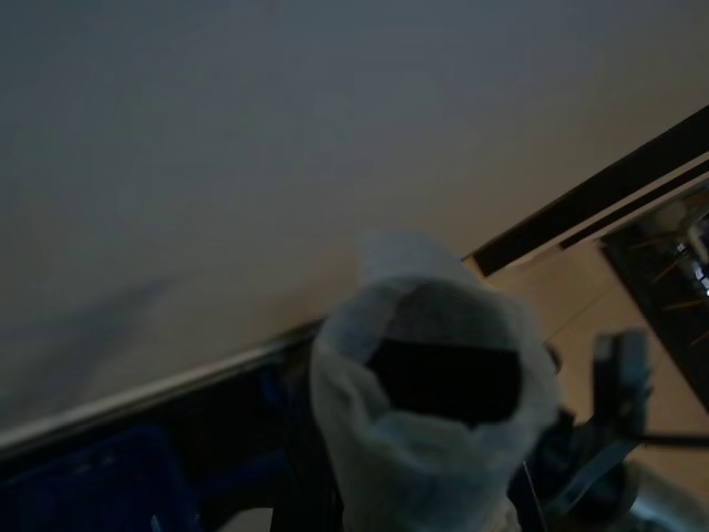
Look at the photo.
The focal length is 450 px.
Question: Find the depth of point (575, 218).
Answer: 0.957 m.

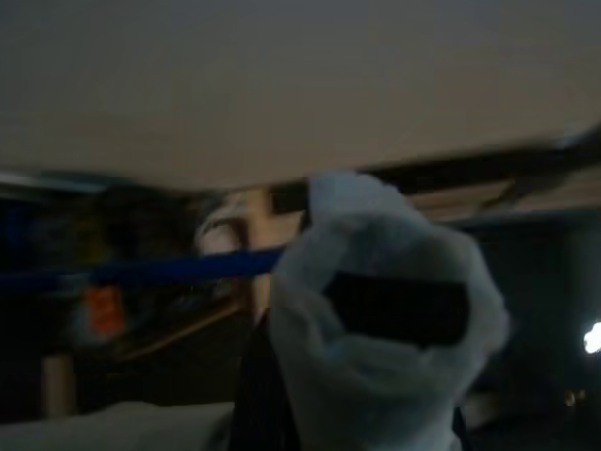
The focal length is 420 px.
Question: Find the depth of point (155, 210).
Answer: 0.829 m.

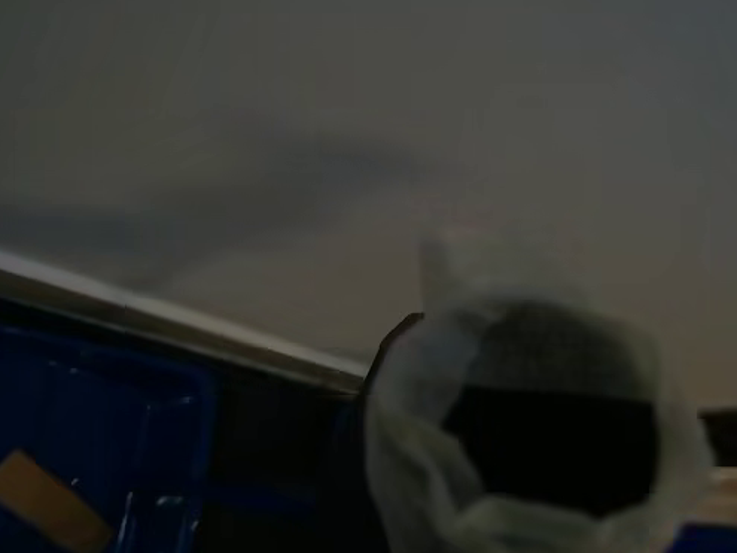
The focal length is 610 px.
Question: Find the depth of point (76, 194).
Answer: 0.475 m.

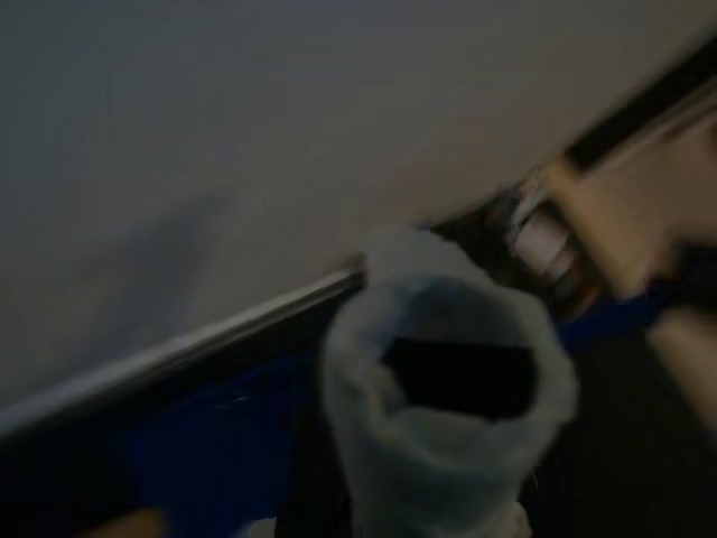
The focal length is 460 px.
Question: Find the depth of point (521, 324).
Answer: 0.073 m.

